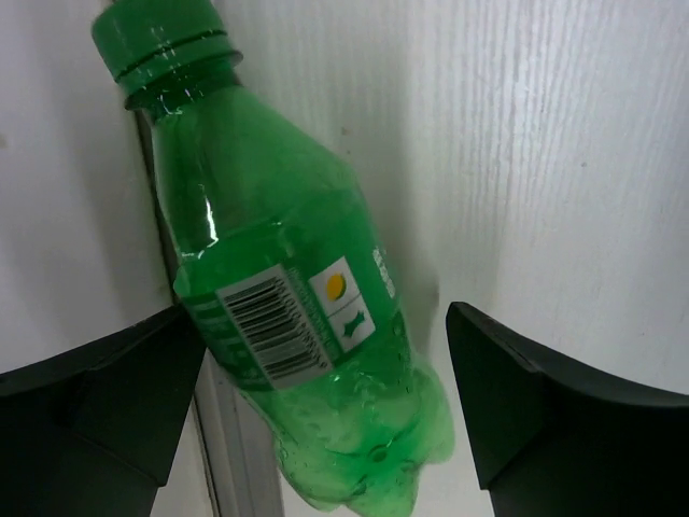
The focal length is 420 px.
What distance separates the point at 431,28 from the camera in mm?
129

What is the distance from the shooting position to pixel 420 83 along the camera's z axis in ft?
0.44

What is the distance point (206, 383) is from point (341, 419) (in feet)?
0.12

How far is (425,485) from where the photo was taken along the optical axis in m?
0.20

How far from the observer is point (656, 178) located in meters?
0.14

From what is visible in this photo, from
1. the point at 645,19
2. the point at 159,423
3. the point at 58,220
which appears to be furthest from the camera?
the point at 58,220

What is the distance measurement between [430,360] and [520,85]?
0.09 meters

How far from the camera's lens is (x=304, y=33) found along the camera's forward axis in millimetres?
131

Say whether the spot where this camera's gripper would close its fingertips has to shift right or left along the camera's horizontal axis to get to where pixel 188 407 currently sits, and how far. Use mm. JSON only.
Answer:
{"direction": "left", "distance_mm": 29}

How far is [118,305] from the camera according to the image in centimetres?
16.5

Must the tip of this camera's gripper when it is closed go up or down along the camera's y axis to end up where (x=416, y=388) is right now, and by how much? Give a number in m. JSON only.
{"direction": "down", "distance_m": 0.021}

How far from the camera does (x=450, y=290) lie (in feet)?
0.53

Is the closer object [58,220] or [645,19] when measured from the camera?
[645,19]

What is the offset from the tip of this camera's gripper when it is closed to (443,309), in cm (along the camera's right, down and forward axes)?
(4.4, 0.1, 1.4)

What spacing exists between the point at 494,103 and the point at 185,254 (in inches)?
4.18

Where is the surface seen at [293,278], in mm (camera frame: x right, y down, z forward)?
(-12, 3, 98)

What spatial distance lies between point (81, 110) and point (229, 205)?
8.2 cm

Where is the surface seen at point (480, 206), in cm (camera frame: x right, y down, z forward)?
(4.8, -2.1, 14.9)

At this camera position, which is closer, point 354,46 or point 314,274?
point 314,274

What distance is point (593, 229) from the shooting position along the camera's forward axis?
0.15 meters

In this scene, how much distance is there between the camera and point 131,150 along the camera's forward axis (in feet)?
0.47

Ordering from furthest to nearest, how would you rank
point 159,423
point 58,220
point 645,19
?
point 58,220 > point 645,19 > point 159,423

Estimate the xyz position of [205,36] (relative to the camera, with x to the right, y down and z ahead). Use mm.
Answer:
(-32, -52, 96)

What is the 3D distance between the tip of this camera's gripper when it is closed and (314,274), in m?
0.05

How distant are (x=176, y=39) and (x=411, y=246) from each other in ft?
0.32

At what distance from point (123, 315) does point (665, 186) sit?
20.6 centimetres

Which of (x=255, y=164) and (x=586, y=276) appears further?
(x=586, y=276)
